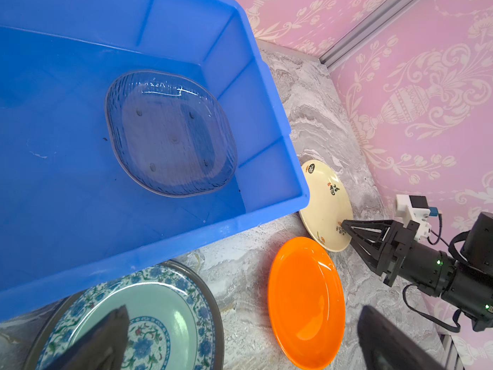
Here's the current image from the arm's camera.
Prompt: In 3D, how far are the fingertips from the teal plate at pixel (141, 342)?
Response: Around 16.0 centimetres

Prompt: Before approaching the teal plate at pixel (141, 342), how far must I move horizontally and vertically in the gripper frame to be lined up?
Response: Left by 8.7 centimetres; down by 11.8 centimetres

